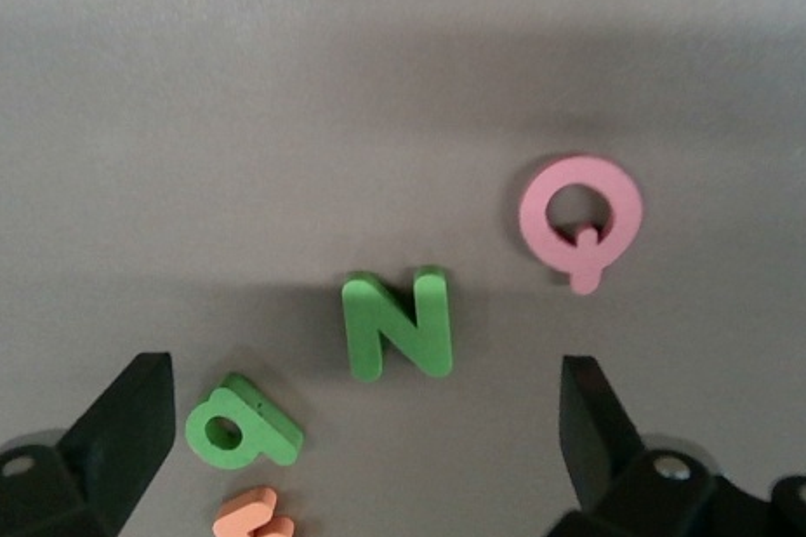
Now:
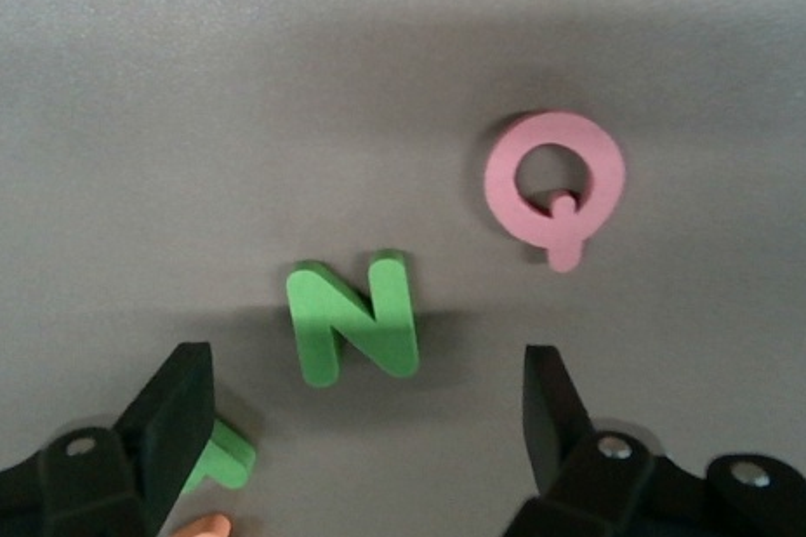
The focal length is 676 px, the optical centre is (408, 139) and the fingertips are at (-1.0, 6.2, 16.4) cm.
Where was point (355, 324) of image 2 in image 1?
[399, 329]
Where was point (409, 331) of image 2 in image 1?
[445, 336]
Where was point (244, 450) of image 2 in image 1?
[293, 431]
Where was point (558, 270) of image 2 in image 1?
[580, 292]
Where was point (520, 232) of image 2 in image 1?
[548, 258]
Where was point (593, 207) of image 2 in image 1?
[613, 240]
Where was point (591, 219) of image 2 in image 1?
[611, 250]
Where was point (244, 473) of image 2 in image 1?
[293, 452]
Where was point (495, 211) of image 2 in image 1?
[528, 239]
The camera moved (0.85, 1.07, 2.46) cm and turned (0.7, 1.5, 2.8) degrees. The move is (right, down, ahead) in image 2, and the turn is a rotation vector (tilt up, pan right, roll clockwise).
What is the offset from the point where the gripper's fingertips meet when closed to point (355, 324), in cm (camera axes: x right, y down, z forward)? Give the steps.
In image 1: (399, 329)
Lens distortion: small
Corrected for the turn = (399, 329) rotated by (-0.7, -1.5, -2.8) degrees = (391, 339)
Parallax in x = 391 - 355 = 36 px
Pixels from centre = 391 - 408 = -17 px
Depth = (focal length * move right - pixels from centre * move ahead) / parallax = (676 * 0.85 - (-17) * 2.46) / 36 = (574.6 - (-41.82)) / 36 = 616.42 / 36 = 17.1 cm
Right of the camera = (x - centre x) * depth / focal length = (355 - 408) * 17.1 / 676 = -1.3 cm
Down from the camera = (y - centre y) * depth / focal length = (324 - 139) * 17.1 / 676 = 4.7 cm
Offset = (right, down, depth) - fingertips = (-1.3, 4.7, 17.1) - (-1.0, 6.2, 16.4) = (-0.3, -1.5, 0.7) cm
Is that point where the fingertips would close? maybe
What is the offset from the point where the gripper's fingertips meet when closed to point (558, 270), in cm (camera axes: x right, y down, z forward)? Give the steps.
In image 1: (580, 292)
Lens distortion: small
Corrected for the turn = (580, 292) rotated by (-0.7, -1.5, -2.8) degrees = (569, 292)
Parallax in y = 292 - 270 = 22 px
Pixels from centre = 292 - 139 = 153 px
Depth = (focal length * move down - pixels from centre * move ahead) / parallax = (676 * 1.07 - 153 * 2.46) / 22 = (723.32 - 376.38) / 22 = 346.94 / 22 = 15.8 cm
Right of the camera = (x - centre x) * depth / focal length = (558 - 408) * 15.8 / 676 = 3.5 cm
Down from the camera = (y - centre y) * depth / focal length = (270 - 139) * 15.8 / 676 = 3.1 cm
Offset = (right, down, depth) - fingertips = (3.5, 3.1, 15.8) - (-1.0, 6.2, 16.4) = (4.5, -3.1, -0.6) cm
Is that point where the fingertips would close? no
